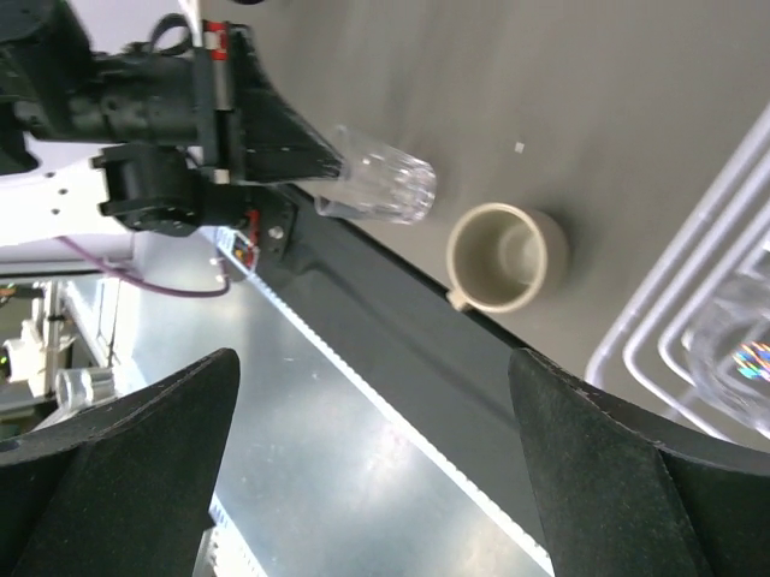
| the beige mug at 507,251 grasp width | 7.4 centimetres. |
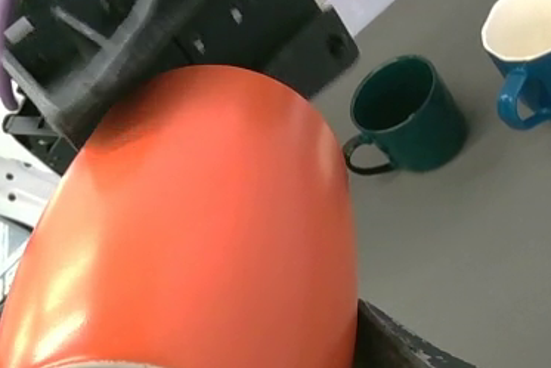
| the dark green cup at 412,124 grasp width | 10.1 centimetres. |
